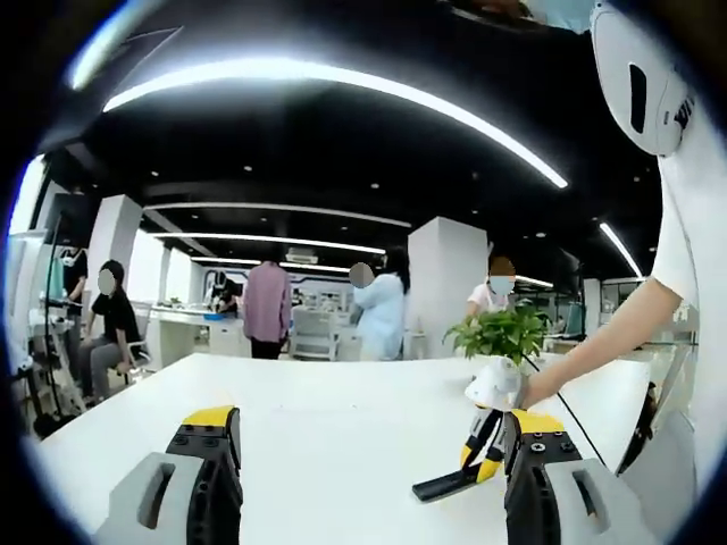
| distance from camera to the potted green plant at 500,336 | 2 feet |
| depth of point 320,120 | 6 feet |
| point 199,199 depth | 9 feet |
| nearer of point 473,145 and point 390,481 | point 390,481 |
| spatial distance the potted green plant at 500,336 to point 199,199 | 13 feet |
